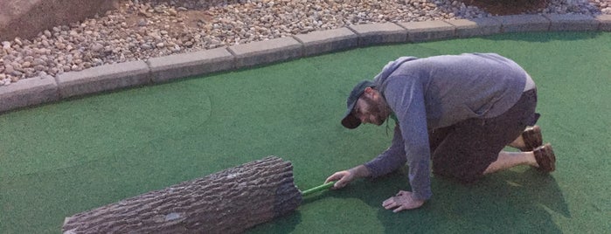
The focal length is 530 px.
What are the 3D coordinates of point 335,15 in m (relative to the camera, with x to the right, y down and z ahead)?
(0.31, -1.06, 5.55)

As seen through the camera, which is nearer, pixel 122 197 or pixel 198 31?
pixel 122 197

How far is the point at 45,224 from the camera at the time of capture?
109 inches

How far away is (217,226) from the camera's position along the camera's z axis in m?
2.70

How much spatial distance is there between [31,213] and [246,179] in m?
1.18

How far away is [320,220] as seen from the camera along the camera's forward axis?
2.93 metres

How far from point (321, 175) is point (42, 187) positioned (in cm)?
161

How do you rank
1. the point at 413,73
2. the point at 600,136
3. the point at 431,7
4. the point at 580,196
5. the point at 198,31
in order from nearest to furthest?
the point at 413,73 → the point at 580,196 → the point at 600,136 → the point at 198,31 → the point at 431,7

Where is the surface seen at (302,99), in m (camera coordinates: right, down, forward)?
(-0.03, -0.13, 4.09)

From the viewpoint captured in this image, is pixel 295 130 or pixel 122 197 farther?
pixel 295 130

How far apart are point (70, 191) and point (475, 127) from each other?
2.31 meters

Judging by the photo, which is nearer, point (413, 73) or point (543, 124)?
point (413, 73)

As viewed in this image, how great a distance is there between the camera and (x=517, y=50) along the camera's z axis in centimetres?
523

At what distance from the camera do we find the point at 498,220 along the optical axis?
9.85ft

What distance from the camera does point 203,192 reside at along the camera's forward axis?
2.71 meters

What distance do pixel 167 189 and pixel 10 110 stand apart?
1.74m

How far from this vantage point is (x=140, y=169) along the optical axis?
10.6ft

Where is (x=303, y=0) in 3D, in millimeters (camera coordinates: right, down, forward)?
(-19, -1290, 5883)

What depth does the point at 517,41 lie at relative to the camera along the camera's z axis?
546 cm

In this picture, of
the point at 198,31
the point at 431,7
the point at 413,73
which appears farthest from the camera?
the point at 431,7

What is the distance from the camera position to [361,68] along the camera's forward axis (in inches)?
185

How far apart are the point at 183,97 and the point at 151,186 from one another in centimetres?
113

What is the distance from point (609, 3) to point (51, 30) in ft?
20.5
